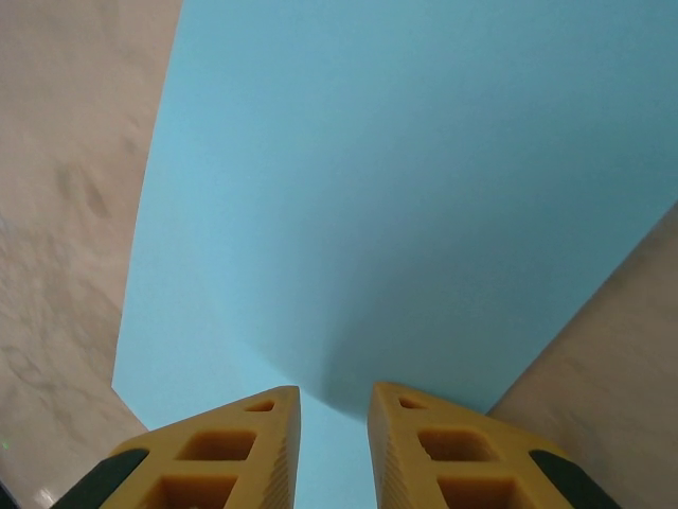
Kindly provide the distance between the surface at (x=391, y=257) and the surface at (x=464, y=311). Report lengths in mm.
17 millimeters

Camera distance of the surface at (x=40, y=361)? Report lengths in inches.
7.7 inches

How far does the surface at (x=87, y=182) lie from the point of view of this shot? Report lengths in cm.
13.4 centimeters

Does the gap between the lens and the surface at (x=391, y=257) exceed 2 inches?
yes

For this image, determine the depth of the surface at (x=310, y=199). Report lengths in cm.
8.8 centimeters

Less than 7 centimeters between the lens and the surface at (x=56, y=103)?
no

